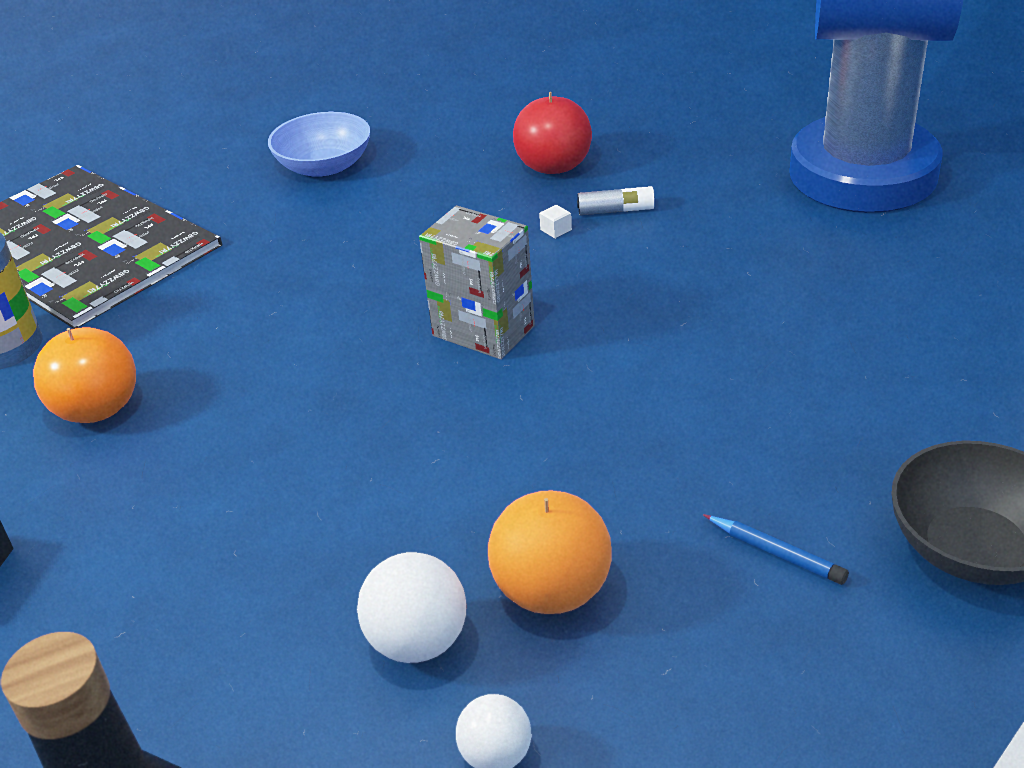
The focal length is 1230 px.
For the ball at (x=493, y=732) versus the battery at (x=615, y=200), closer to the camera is the ball.
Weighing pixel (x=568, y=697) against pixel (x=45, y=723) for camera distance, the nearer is pixel (x=45, y=723).
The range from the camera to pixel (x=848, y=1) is 1.021 meters.
